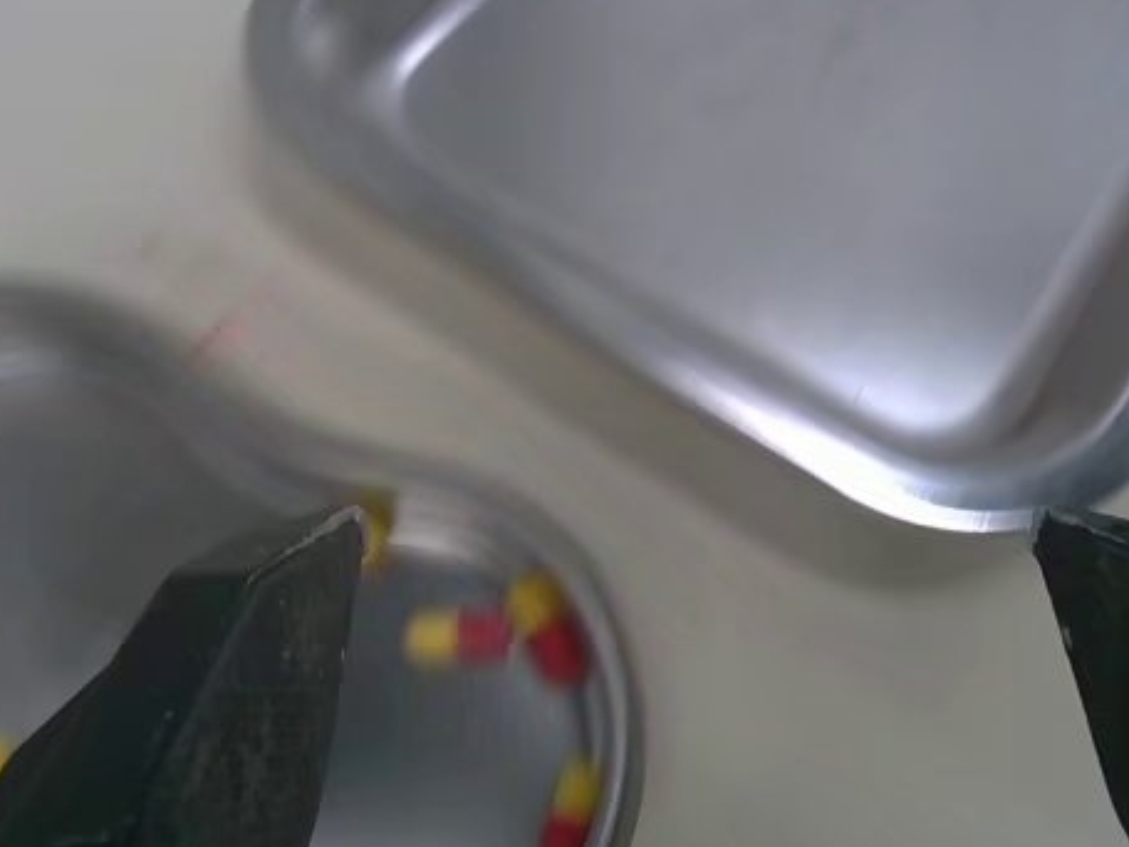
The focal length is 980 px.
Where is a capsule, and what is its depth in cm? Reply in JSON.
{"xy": [548, 625], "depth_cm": 17.2}
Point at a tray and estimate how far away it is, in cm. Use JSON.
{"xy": [917, 184], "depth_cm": 22.8}
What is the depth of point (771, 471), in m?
0.191
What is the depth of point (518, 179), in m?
0.225
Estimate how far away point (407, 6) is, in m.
0.238
